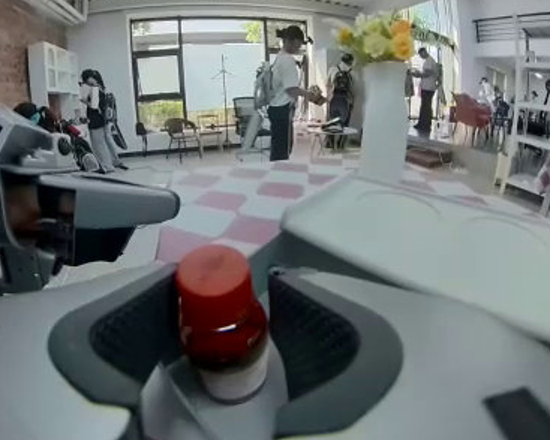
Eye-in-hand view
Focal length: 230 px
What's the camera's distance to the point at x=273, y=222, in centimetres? 33
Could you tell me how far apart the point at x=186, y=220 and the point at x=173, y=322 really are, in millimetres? 248
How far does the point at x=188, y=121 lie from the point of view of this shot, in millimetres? 3360
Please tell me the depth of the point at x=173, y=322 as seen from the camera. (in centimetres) 10
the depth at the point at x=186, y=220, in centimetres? 32
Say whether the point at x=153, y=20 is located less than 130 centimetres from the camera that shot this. No
